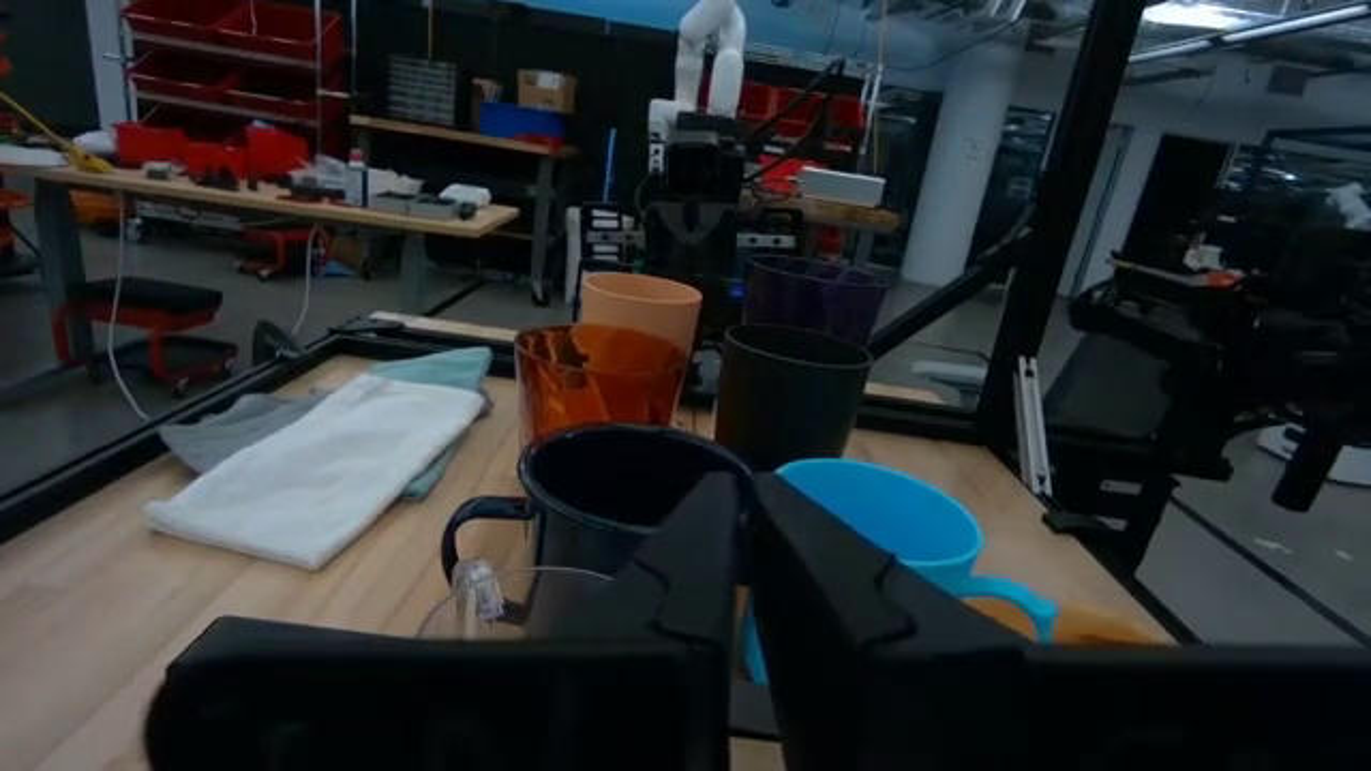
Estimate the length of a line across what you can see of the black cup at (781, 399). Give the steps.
True span ~ 7.0 cm
Edges: (718, 392), (858, 408)
Span in pixels = sqrt((858 - 718)**2 + (408 - 392)**2) = 141 px
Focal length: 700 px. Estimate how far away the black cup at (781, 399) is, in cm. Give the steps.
Distance from the camera = focal length * true span / span in pixels = 700 * 7.0 / 141 = 34.8 cm
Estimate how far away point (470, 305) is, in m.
4.107
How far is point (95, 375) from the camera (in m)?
2.487
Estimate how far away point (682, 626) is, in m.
0.060
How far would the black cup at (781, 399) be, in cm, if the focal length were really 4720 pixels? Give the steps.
Distance from the camera = focal length * true span / span in pixels = 4720 * 7.0 / 141 = 234.3 cm
